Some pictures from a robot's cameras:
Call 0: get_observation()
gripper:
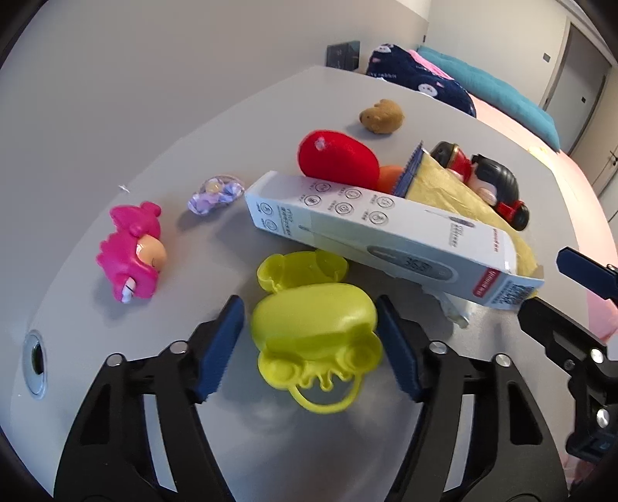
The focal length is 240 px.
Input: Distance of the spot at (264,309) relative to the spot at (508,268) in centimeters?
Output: approx. 10.5 cm
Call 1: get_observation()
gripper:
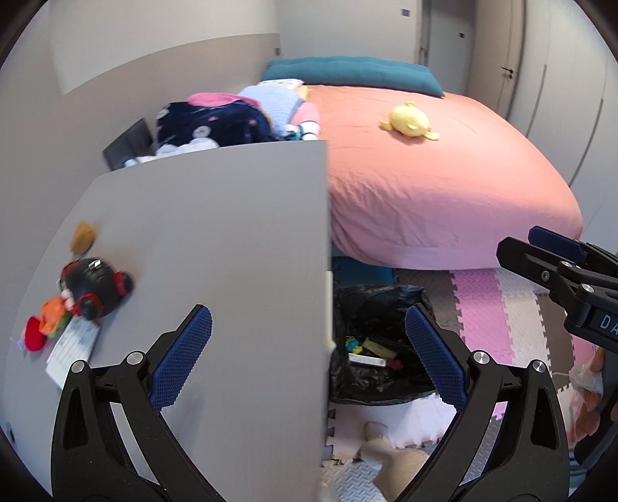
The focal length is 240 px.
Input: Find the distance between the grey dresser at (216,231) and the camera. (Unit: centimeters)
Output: approx. 21.1 cm
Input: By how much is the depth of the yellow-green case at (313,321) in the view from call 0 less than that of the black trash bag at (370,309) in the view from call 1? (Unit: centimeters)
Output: 66.6 cm
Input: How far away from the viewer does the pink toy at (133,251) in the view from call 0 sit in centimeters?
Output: approx. 10.2 cm
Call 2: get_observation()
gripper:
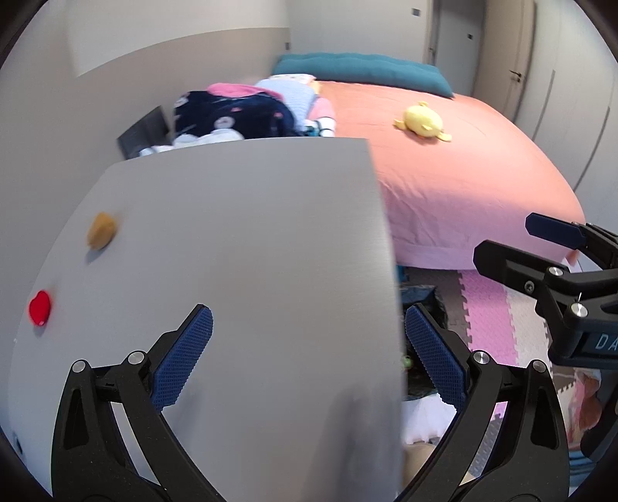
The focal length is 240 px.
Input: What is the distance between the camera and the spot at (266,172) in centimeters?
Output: approx. 26.1 cm
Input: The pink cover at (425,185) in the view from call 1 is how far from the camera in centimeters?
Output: approx. 70.6 cm
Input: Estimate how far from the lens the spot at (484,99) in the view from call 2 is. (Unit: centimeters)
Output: approx. 201.9 cm
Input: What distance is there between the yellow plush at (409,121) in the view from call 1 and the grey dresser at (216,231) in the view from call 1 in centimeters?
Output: approx. 94.5 cm
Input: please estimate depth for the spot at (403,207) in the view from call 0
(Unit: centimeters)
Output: approx. 10.2 cm
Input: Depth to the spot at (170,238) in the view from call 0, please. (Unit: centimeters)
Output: approx. 13.8 cm
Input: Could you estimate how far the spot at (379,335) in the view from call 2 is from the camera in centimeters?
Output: approx. 14.6 cm
